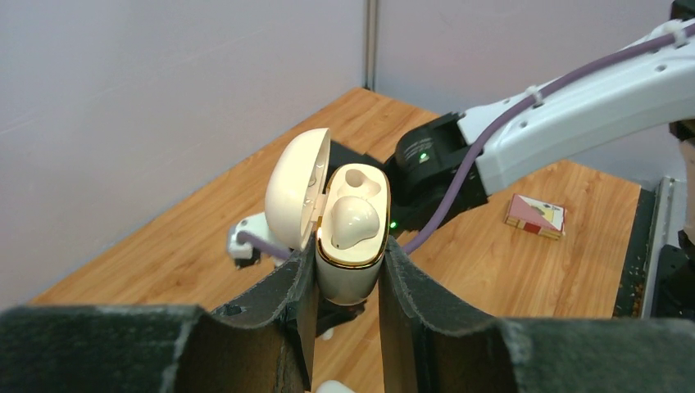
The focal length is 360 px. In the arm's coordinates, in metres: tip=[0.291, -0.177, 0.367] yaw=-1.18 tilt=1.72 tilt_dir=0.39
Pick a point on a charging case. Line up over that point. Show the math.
Charging case: at (300, 206)
Where the gripper would land: (350, 241)
Error right in the image ≈ -0.012 m
Error up in the image ≈ -0.026 m (as if seen from straight overhead; perspective puts the point's pixel above the landing spot)
Image right, in the arm's axes = (cos(yaw), sin(yaw)) = (cos(-1.18), sin(-1.18)) = (0.381, -0.925)
Image up, in the arm's axes = (-sin(yaw), cos(yaw)) = (0.925, 0.381)
Move = error right × image right + error up × image up = -0.012 × (0.381, -0.925) + (-0.026) × (0.925, 0.381) = (-0.029, 0.001) m
New position = tip + move = (0.291, -0.177) + (-0.029, 0.001) = (0.262, -0.176) m
Distance to move = √((-0.029)² + 0.001²) = 0.029 m
Lined up before moving (within 0.02 m)? 0.029 ≥ 0.02, so no
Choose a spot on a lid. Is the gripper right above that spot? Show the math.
Lid: at (297, 178)
Where the gripper would land: (350, 241)
Error right in the image ≈ -0.014 m
Error up in the image ≈ -0.018 m (as if seen from straight overhead; perspective puts the point's pixel above the landing spot)
Image right, in the arm's axes = (cos(yaw), sin(yaw)) = (cos(-1.18), sin(-1.18)) = (0.381, -0.925)
Image up, in the arm's axes = (-sin(yaw), cos(yaw)) = (0.925, 0.381)
Move = error right × image right + error up × image up = -0.014 × (0.381, -0.925) + (-0.018) × (0.925, 0.381) = (-0.022, 0.006) m
New position = tip + move = (0.291, -0.177) + (-0.022, 0.006) = (0.269, -0.171) m
Distance to move = √((-0.022)² + 0.006²) = 0.023 m
Lined up (within 0.02 m)? 0.023 ≥ 0.02, so no
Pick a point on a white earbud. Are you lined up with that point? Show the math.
White earbud: at (356, 217)
Where the gripper would land: (350, 241)
Error right in the image ≈ 0.003 m
Error up in the image ≈ -0.023 m (as if seen from straight overhead; perspective puts the point's pixel above the landing spot)
Image right, in the arm's axes = (cos(yaw), sin(yaw)) = (cos(-1.18), sin(-1.18)) = (0.381, -0.925)
Image up, in the arm's axes = (-sin(yaw), cos(yaw)) = (0.925, 0.381)
Move = error right × image right + error up × image up = 0.003 × (0.381, -0.925) + (-0.023) × (0.925, 0.381) = (-0.020, -0.012) m
New position = tip + move = (0.291, -0.177) + (-0.020, -0.012) = (0.271, -0.189) m
Distance to move = √((-0.020)² + (-0.012)²) = 0.023 m
Lined up (within 0.02 m)? 0.023 ≥ 0.02, so no
